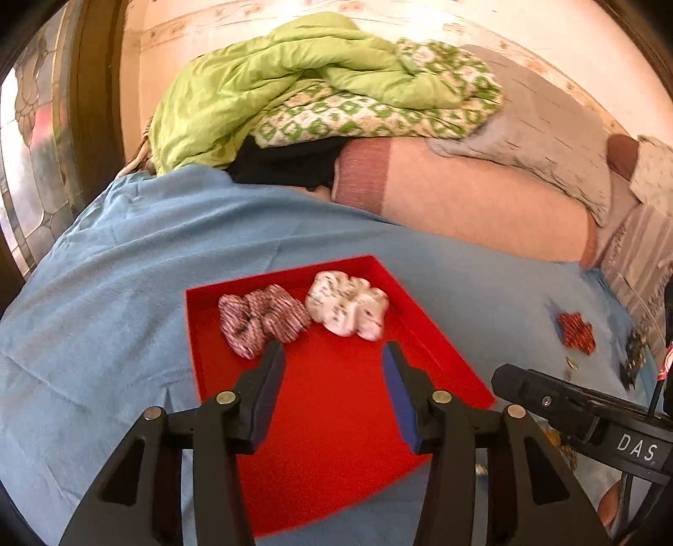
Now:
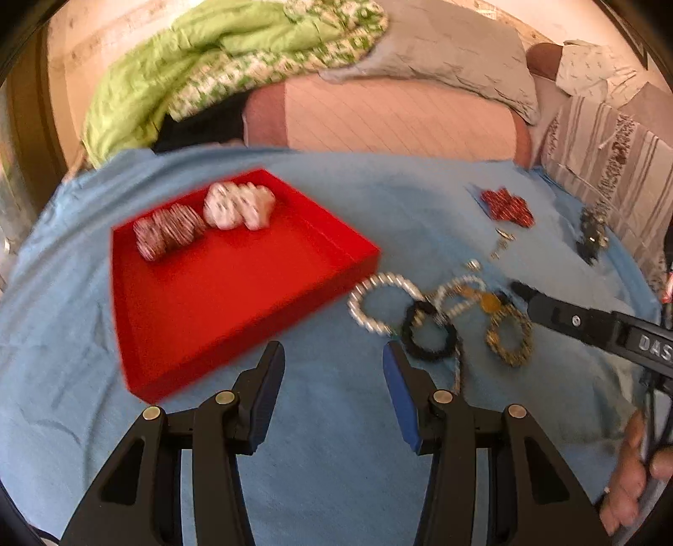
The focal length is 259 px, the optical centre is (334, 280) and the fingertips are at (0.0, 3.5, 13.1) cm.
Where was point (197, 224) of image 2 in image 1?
[303, 321]
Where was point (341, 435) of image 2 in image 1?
out of view
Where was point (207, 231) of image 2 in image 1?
[311, 328]
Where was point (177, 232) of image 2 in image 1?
[280, 329]
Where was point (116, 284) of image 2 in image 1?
[199, 382]
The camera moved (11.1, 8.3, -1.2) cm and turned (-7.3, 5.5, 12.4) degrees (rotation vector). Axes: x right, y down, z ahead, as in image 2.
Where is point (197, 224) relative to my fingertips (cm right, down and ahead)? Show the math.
Same point in image 1: (303, 321)
Lens distortion: too large to triangulate
Depth by eye ≈ 26.3 cm
Right of the camera ≈ -15.8 cm
Down from the camera ≈ -6.5 cm
Offset = (right, down, depth) - fingertips = (-15.8, -6.5, 26.3) - (0.0, 3.5, 13.1) = (-15.8, -10.0, 13.2) cm
Is that point where the fingertips would close? no
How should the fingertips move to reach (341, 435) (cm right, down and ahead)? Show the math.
Same point in image 1: out of view, so can't triangulate
Depth by eye ≈ 15.0 cm
Right of the camera ≈ 0.4 cm
Down from the camera ≈ 10.3 cm
Offset = (right, down, depth) - fingertips = (0.4, 10.3, 15.0) - (0.0, 3.5, 13.1) = (0.4, 6.8, 1.9) cm
Is that point where the fingertips would close? no
